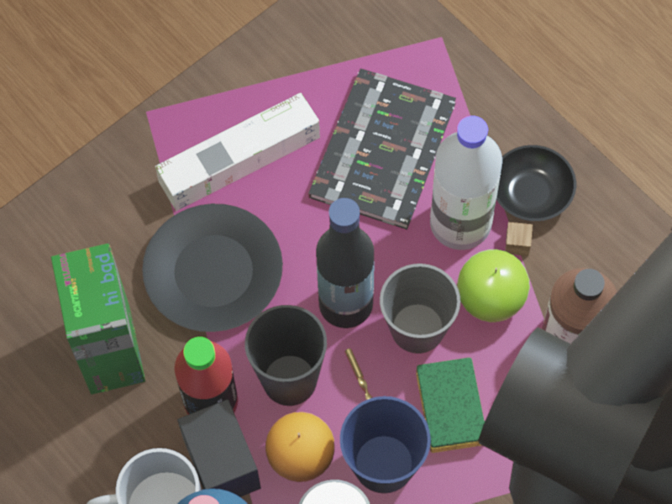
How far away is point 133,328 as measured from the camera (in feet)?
5.99

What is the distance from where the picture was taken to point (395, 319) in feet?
6.07

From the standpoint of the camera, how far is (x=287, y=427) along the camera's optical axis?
1739 millimetres

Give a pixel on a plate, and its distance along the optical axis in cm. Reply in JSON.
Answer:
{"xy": [212, 267], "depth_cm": 187.9}

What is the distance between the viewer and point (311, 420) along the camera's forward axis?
1745 mm

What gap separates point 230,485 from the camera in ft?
5.66

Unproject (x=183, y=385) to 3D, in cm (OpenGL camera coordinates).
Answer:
(-15.4, -13.5, -171.5)

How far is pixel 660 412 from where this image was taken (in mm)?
1451

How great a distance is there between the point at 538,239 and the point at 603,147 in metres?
1.08

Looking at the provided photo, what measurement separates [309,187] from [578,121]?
3.743ft

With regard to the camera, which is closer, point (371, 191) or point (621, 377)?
point (621, 377)

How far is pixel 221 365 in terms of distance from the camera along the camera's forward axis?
170.9cm

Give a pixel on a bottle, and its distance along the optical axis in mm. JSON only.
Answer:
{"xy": [345, 268], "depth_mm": 1716}

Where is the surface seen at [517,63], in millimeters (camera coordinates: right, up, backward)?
(321, 334, -3008)

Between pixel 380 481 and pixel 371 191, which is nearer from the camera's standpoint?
pixel 380 481

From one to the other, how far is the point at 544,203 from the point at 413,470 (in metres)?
0.38

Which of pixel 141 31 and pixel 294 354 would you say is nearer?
pixel 294 354

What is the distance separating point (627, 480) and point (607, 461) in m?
0.44

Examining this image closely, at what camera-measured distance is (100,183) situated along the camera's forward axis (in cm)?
192.9
